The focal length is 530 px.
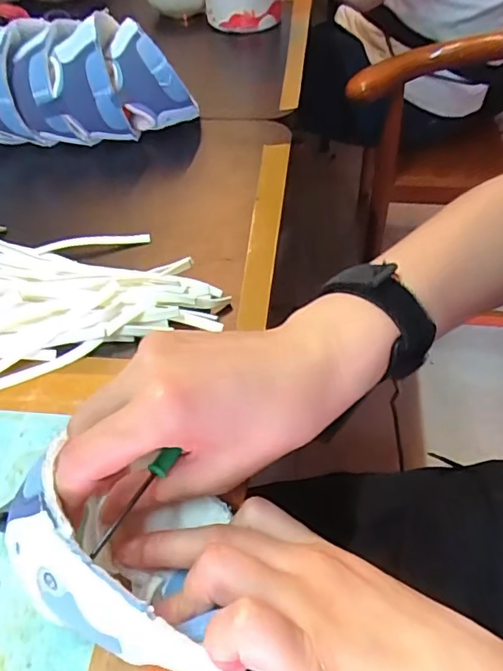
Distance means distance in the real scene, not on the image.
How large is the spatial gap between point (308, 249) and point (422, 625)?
1.513 m

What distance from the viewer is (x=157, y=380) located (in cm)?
20.0

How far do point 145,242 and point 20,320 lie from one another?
106mm

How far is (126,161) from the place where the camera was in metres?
0.488

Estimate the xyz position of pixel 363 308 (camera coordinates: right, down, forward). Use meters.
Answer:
(0.054, -0.013, 0.253)

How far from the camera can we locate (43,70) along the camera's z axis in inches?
17.14

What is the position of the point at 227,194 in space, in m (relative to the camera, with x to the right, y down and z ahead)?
(-0.019, -0.110, 0.414)

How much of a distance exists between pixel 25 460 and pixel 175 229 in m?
0.200

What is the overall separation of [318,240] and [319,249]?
0.030 meters

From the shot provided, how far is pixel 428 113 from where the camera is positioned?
928 mm

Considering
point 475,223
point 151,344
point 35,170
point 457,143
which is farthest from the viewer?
point 457,143

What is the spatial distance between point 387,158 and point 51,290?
2.533 feet

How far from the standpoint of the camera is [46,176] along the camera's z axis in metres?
0.490

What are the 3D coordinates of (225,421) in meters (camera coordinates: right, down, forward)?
(-0.010, 0.034, 0.208)

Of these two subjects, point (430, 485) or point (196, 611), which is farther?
point (430, 485)

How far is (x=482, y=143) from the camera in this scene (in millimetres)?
1090

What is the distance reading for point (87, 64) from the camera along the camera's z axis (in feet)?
1.413

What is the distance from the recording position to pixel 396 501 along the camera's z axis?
44.8 centimetres

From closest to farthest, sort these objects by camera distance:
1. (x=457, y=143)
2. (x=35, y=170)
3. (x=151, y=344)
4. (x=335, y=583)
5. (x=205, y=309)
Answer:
(x=335, y=583)
(x=151, y=344)
(x=205, y=309)
(x=35, y=170)
(x=457, y=143)

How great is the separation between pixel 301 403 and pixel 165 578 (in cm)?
9.5

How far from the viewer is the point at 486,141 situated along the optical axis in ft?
3.576

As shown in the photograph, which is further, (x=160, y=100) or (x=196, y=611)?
(x=160, y=100)

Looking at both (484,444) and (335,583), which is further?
(484,444)
